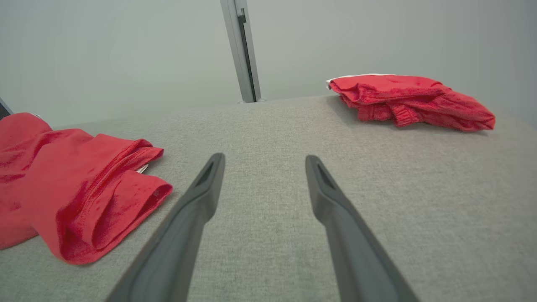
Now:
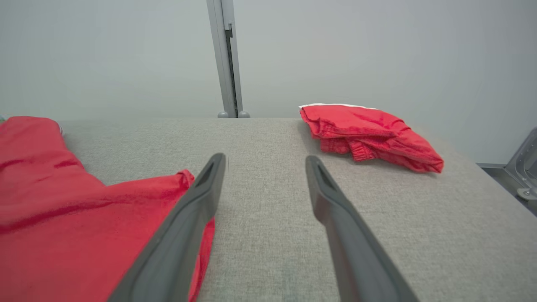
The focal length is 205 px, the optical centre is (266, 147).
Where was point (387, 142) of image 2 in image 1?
[434, 101]
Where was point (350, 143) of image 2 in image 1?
[393, 107]
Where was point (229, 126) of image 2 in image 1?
[256, 108]
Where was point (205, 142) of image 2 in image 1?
[236, 124]
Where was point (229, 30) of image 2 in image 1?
[242, 15]
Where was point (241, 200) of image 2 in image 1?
[287, 173]
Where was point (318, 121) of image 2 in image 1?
[355, 88]
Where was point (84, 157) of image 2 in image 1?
hidden
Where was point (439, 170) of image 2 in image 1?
[490, 127]
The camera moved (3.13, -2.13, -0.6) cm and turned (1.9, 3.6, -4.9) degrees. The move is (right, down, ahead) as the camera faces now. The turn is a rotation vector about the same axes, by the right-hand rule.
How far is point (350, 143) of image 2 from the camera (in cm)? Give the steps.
In image 1: (393, 107)
Lens distortion: small
Corrected for the turn = (393, 107) rotated by (-1.9, -3.6, 4.9) degrees = (378, 125)
Parallax in x = 378 - 350 = 28 px
Pixels from centre = 378 - 266 = 112 px
Depth = (focal length * move right - pixels from centre * move ahead) / parallax = (205 * 3.13 - 112 * (-0.6)) / 28 = (641.65 - (-67.2)) / 28 = 708.85 / 28 = 25.3 cm
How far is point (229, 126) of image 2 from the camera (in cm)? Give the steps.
In image 1: (256, 108)
Lens distortion: small
Corrected for the turn = (256, 108) rotated by (-1.9, -3.6, 4.9) degrees = (246, 114)
Parallax in x = 246 - 229 = 17 px
Pixels from centre = 246 - 266 = -20 px
Depth = (focal length * move right - pixels from centre * move ahead) / parallax = (205 * 3.13 - (-20) * (-0.6)) / 17 = (641.65 - 12) / 17 = 629.65 / 17 = 37.0 cm
